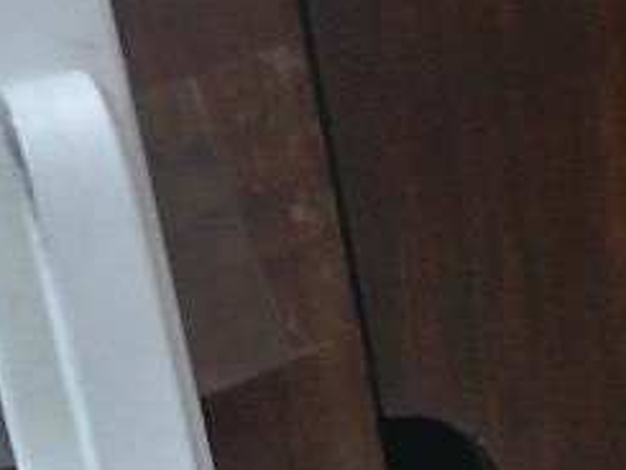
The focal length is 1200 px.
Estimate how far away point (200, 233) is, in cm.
18.9
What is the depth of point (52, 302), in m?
0.156
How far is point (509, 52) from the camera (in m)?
0.191
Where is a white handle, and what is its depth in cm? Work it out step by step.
Location: (14, 37)
Endpoints: (17, 466), (201, 421)
Size in pixels = √((201 − 17)² + (466 − 421)²) = 189 px
Physical size ≈ 2.7 cm
Depth = focal length × physical size / size in pixels = 1200 × 2.7 / 189 = 17.1 cm
